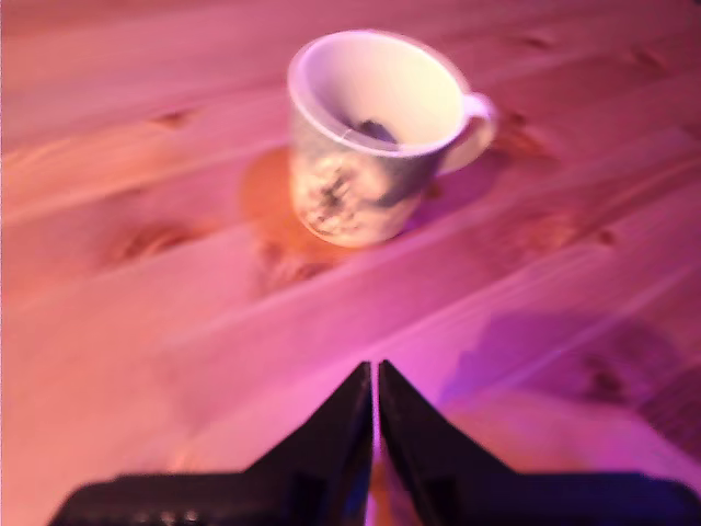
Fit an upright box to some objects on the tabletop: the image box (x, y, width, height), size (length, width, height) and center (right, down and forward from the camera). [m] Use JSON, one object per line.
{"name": "white mug", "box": [288, 30, 208, 217], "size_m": [0.093, 0.084, 0.080], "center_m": [0.014, -0.063, 0.266]}

